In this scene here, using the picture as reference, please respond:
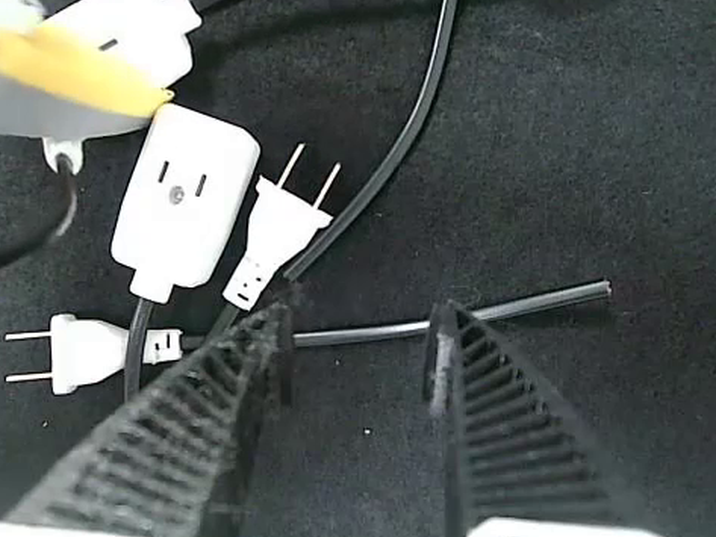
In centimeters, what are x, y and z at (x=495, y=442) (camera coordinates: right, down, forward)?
(1.9, 2.4, 9.6)

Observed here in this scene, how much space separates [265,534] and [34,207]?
0.409 ft

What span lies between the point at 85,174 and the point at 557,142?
14.6 cm

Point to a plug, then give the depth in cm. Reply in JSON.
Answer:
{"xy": [274, 227], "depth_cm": 20.1}

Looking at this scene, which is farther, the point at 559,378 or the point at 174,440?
the point at 559,378

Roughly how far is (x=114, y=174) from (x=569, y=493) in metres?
0.173

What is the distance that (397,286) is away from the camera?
0.208 m

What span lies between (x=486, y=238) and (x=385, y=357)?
4.7 centimetres

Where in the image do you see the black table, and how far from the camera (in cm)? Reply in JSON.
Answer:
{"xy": [678, 156], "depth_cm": 20.2}

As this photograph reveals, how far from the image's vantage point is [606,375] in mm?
203

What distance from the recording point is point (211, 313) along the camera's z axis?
21.2 cm

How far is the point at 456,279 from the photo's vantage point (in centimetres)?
20.6

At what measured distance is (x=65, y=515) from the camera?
0.274ft

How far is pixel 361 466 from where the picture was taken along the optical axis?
0.684 ft

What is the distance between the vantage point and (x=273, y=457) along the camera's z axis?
210mm

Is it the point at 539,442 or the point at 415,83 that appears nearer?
the point at 539,442

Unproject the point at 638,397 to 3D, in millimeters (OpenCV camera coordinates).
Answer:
(80, 37, 202)

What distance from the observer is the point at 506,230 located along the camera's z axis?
20.5 cm

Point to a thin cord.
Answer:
(529,303)
